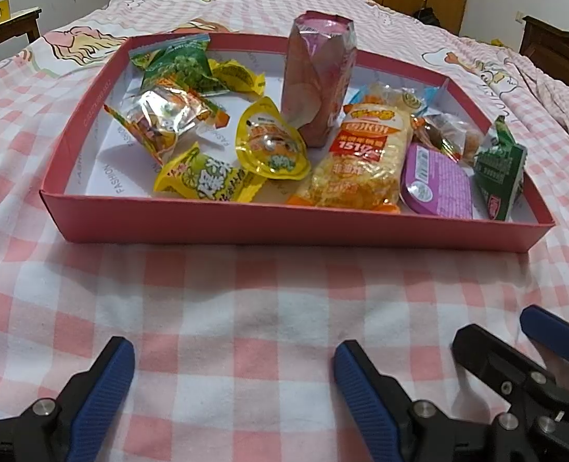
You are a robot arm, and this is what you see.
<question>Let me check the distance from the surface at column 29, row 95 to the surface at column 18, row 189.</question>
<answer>Approximately 14.4 cm</answer>
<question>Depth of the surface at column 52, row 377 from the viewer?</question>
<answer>Approximately 8.1 cm</answer>
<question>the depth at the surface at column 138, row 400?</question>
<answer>Approximately 8.7 cm</answer>
